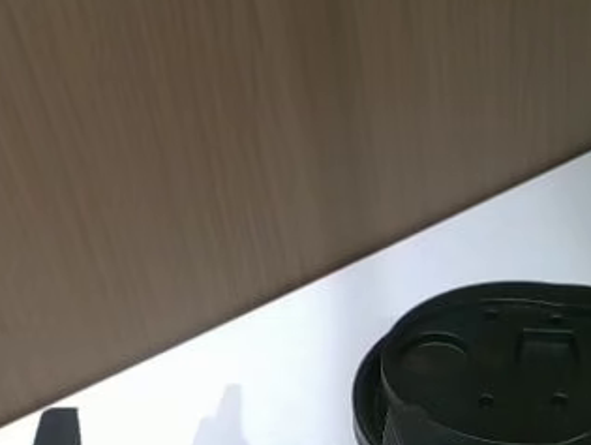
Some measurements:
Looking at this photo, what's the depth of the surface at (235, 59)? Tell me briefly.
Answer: The scene depth at the surface at (235, 59) is 390 millimetres.
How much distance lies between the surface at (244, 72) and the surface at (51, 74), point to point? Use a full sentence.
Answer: Between the surface at (244, 72) and the surface at (51, 74), the distance is 103 millimetres.
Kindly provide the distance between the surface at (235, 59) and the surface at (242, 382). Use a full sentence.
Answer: A string stretched from the surface at (235, 59) to the surface at (242, 382) would measure 169 millimetres.
